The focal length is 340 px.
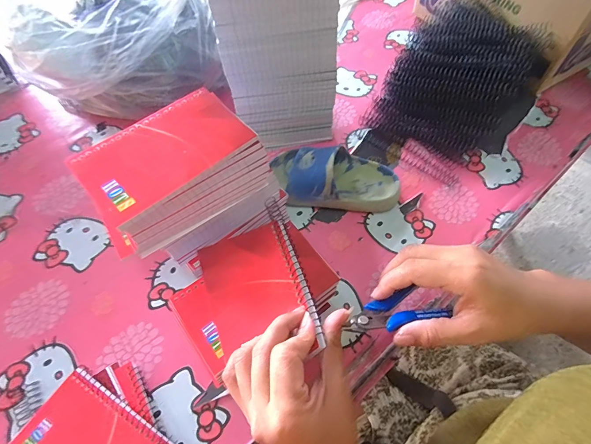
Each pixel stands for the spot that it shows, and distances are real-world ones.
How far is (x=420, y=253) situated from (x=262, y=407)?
0.156 m

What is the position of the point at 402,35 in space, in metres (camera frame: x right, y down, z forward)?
(0.207, -0.358, 0.641)

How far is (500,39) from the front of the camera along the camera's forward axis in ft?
1.528

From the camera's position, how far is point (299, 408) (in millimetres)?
207

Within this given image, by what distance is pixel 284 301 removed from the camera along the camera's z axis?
28.5 centimetres

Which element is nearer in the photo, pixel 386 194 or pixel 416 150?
pixel 386 194

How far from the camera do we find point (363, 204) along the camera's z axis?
1.419 feet

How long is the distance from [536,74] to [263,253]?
511 mm

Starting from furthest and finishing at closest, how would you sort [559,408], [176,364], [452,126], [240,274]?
1. [452,126]
2. [176,364]
3. [240,274]
4. [559,408]

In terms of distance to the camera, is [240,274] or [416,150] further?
[416,150]

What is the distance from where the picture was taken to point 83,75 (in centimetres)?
45.4

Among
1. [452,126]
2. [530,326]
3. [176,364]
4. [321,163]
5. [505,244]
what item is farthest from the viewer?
[505,244]

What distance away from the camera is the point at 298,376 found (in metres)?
0.216

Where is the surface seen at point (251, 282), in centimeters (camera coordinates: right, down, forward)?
(-3.7, 5.3, 30.3)

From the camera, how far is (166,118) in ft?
1.005

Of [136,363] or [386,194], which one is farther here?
[386,194]

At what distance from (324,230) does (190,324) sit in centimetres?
20.2

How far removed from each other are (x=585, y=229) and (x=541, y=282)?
4.750 ft

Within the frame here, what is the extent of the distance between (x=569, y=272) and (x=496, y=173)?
1160 millimetres

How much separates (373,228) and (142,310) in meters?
0.288

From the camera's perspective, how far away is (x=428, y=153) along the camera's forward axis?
481 millimetres

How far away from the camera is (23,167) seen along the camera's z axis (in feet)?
1.725

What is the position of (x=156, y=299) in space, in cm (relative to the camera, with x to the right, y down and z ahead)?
(-15.8, 8.9, 40.6)
